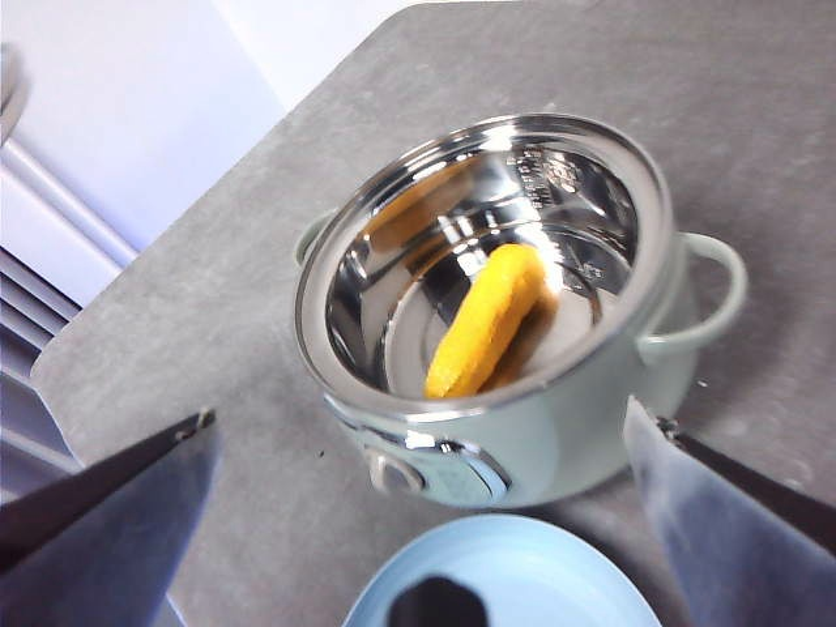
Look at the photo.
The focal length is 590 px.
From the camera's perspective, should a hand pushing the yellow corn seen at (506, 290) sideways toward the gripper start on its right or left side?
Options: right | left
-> right
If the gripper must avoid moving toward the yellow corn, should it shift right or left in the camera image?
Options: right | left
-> left
